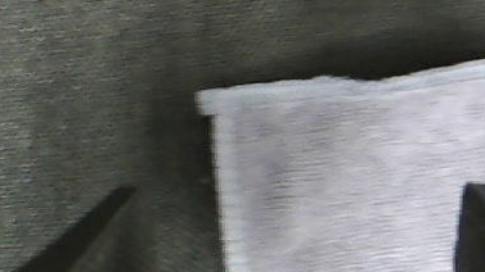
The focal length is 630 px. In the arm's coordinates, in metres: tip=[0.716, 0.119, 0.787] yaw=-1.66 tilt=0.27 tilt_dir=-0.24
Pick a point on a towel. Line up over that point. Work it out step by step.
Towel: at (341, 172)
Spot straight below the gripper: (291, 157)
Gap right in the picture ≈ 0.013 m
Gap up in the picture ≈ -0.004 m
Picture right, in the arm's axes = (cos(yaw), sin(yaw)) = (cos(-1.66), sin(-1.66)) = (-0.089, -0.996)
Picture up, in the arm's axes = (-sin(yaw), cos(yaw)) = (0.996, -0.089)
Move = gap right × picture right + gap up × picture up = 0.013 × (-0.089, -0.996) + (-0.004) × (0.996, -0.089) = (-0.005, -0.013) m
Goal = tip + move = (0.716, 0.119) + (-0.005, -0.013) = (0.711, 0.106) m
Distance to move = √((-0.005)² + (-0.013)²) = 0.014 m
Lined up to begin with (within 0.02 m)? 0.014 < 0.02, so yes
